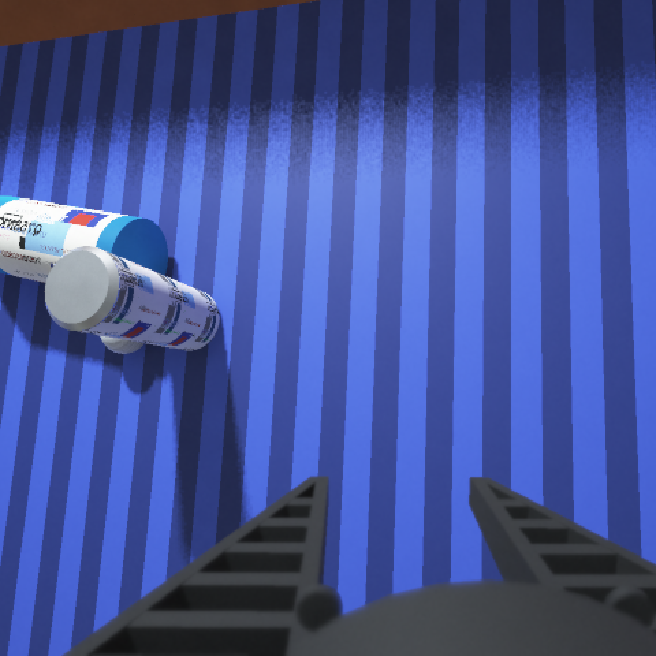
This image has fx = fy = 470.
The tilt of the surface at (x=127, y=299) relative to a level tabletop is 90°.
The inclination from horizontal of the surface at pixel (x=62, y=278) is 0°.
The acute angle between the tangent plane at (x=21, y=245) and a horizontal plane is 19°.
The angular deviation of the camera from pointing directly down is 17°.
